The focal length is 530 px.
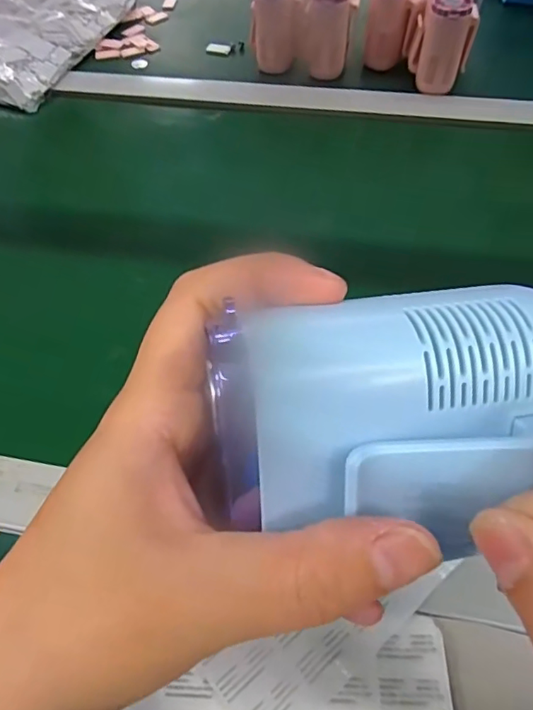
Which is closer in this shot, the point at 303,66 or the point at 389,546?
the point at 389,546

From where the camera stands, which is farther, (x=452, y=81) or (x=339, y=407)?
(x=452, y=81)

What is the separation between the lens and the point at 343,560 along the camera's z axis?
0.099 m

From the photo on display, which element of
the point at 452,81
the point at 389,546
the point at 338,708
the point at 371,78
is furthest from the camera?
the point at 371,78

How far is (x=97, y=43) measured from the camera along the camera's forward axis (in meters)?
0.629

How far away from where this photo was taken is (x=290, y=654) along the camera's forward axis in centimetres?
24.9

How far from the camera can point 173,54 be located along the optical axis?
0.628 metres

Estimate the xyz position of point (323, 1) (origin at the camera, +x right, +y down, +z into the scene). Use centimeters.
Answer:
(5.6, -34.9, 51.7)

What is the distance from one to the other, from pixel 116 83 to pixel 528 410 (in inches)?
24.67

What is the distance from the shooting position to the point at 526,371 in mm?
112

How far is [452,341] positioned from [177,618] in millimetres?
77

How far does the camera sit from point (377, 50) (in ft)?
1.874

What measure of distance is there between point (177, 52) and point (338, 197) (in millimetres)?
264

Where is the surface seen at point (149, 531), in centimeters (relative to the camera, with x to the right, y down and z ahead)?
(-2.4, 3.7, 11.2)

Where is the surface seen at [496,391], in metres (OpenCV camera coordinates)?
(0.047, 0.008, 0.111)

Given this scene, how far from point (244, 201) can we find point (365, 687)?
1.673 ft

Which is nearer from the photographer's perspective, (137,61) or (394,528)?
(394,528)

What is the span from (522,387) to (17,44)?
667 mm

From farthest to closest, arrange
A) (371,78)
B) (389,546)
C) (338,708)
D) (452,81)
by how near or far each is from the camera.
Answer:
(371,78) → (452,81) → (338,708) → (389,546)

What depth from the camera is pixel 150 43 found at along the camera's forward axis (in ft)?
2.097

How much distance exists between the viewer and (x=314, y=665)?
0.818 ft

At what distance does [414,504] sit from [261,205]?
55.9cm

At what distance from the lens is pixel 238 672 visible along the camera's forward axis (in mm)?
241
